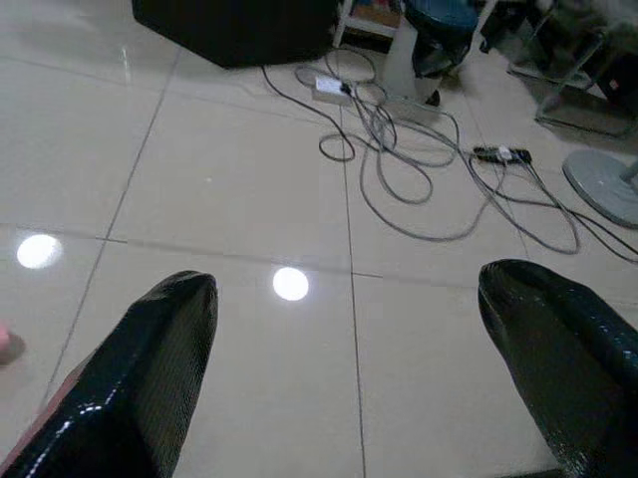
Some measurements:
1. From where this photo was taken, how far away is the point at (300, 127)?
Roughly 1.237 meters.
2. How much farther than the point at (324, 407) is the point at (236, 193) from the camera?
Roughly 0.254 meters.
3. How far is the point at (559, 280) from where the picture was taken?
Roughly 0.080 meters.
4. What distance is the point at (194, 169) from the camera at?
Roughly 1.033 meters.
